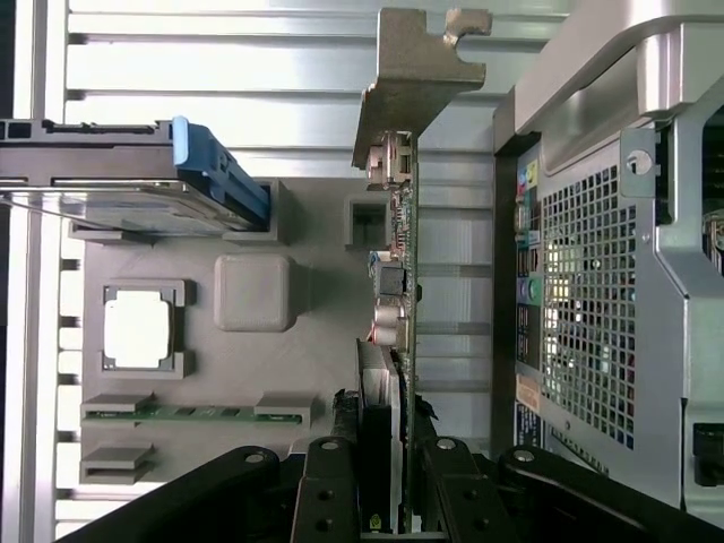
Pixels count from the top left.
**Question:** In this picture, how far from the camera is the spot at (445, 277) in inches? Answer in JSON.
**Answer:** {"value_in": 12.1}

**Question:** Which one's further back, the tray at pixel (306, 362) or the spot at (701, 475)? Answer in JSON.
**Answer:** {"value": "tray at pixel (306, 362)"}

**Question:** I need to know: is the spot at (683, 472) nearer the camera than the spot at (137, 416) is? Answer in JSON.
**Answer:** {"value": true}

